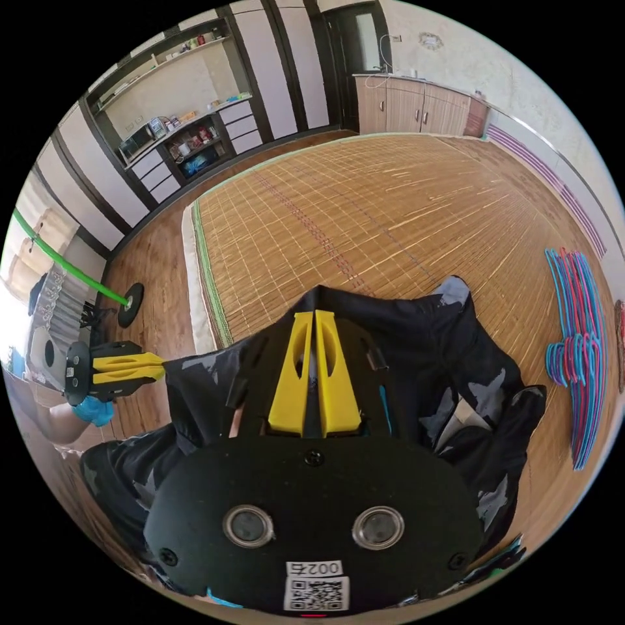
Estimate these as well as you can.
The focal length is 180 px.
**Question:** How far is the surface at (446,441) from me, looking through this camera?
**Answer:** 140 mm

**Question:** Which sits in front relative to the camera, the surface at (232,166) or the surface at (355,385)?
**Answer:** the surface at (355,385)

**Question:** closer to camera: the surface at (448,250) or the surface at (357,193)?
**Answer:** the surface at (448,250)

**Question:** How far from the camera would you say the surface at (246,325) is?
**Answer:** 238 mm

